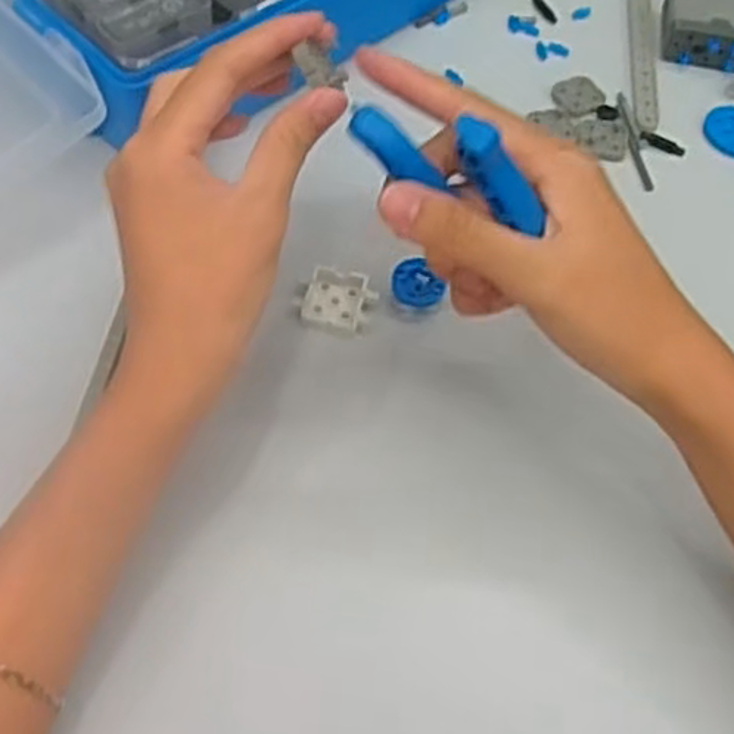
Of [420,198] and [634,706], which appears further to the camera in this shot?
[634,706]

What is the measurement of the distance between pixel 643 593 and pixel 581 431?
0.070m

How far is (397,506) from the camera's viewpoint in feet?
1.299

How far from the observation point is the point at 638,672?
1.213 feet

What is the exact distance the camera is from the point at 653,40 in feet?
1.838

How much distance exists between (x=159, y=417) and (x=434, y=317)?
162 millimetres

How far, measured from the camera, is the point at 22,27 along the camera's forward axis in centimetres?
44.4

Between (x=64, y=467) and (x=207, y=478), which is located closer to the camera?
(x=64, y=467)

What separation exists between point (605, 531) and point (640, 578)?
0.80 inches

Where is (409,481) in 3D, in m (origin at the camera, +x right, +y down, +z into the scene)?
(0.016, 0.043, 0.402)

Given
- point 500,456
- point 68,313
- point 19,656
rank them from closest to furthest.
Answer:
point 19,656, point 500,456, point 68,313

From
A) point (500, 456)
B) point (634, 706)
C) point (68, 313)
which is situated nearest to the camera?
point (634, 706)

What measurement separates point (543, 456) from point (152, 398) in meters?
0.167

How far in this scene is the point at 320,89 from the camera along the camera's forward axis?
1.141ft

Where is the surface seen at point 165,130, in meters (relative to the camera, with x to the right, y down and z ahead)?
(-0.068, -0.080, 0.324)

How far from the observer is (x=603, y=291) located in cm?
32.8

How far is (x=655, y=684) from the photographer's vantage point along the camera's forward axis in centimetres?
36.9

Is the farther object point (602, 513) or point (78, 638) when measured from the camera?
point (602, 513)

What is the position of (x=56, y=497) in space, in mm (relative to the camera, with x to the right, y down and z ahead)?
(-97, 39, 317)

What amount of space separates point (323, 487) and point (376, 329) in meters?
0.078

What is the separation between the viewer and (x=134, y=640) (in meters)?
0.363

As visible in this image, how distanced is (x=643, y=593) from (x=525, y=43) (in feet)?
1.050

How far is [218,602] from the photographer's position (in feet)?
1.218
